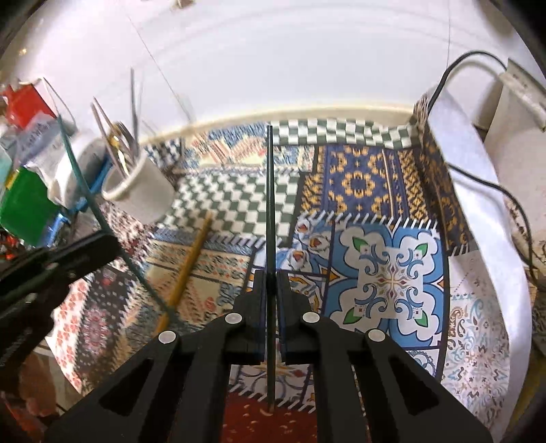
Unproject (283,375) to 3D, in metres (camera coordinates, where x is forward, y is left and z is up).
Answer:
(0.162, -0.015, -0.141)

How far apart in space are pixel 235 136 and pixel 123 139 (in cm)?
18.7

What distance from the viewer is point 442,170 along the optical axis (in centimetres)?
14.8

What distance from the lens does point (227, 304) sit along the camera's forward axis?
212 mm

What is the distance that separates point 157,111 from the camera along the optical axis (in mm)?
326

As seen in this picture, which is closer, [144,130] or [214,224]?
[214,224]

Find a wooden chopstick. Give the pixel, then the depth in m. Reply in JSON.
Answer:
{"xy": [187, 269], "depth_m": 0.240}

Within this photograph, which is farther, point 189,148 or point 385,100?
point 189,148

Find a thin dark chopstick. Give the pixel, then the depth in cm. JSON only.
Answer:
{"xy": [269, 204], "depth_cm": 14.3}

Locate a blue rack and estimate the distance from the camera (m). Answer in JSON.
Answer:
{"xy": [100, 180], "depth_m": 0.351}

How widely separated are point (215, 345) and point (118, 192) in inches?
9.94

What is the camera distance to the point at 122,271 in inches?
10.78

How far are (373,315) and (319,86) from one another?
11.79 inches

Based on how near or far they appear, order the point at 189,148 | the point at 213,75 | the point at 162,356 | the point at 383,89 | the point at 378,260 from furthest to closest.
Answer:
the point at 189,148 > the point at 213,75 > the point at 383,89 > the point at 378,260 > the point at 162,356

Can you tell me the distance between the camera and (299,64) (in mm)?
225

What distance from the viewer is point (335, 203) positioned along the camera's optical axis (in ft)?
0.776

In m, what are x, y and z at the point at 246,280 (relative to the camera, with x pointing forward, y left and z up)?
(0.220, 0.023, -0.059)

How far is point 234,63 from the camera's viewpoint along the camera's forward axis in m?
0.236

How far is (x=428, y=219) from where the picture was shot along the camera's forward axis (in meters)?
0.193

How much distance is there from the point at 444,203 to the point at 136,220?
46.4cm
